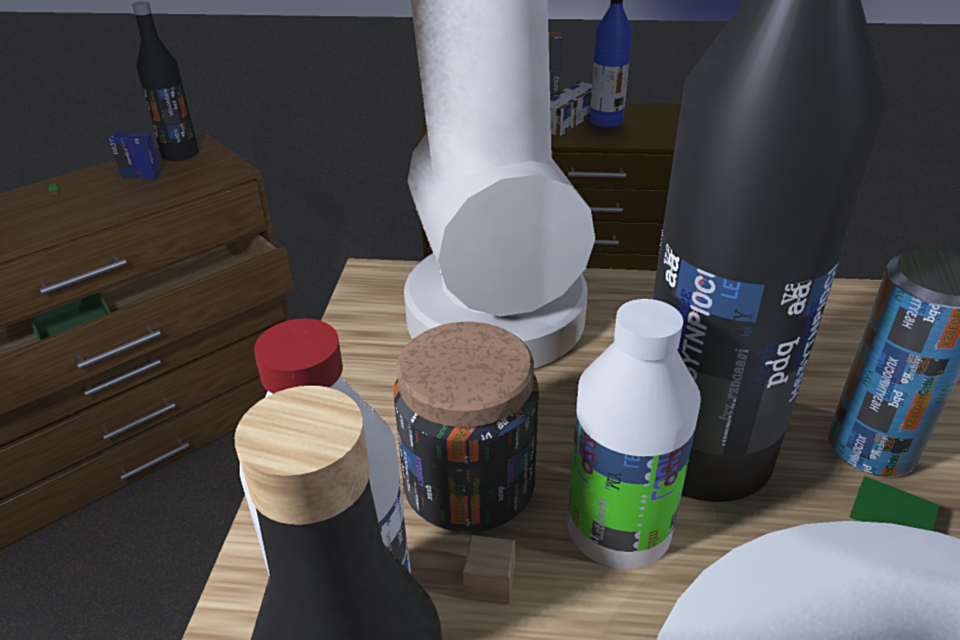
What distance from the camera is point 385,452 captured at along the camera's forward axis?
0.304 metres

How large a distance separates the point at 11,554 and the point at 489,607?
1.506 meters

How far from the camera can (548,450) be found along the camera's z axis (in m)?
0.491

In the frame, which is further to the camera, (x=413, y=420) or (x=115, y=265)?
(x=115, y=265)

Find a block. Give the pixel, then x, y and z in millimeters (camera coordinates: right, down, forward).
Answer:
(489, 569), at (5, 127, 393)

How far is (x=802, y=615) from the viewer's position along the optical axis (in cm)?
38.7

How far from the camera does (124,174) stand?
4.996 feet

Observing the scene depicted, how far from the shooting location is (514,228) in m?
0.490

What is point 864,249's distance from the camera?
2407 mm

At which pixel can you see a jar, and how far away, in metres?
(467, 425), 0.388 metres

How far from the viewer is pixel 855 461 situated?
0.468m

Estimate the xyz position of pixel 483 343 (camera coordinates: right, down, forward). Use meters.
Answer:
(0.002, 0.013, 0.421)

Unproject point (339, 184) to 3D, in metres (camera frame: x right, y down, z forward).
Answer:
(-0.513, -0.495, 2.814)

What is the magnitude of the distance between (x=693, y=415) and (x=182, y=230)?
4.320 ft

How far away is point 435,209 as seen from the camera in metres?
0.500

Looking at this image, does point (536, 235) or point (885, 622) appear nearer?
point (885, 622)

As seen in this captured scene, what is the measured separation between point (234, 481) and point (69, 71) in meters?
3.091

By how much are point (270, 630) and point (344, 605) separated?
0.088ft

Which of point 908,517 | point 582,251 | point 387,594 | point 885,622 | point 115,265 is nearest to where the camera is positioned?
point 387,594
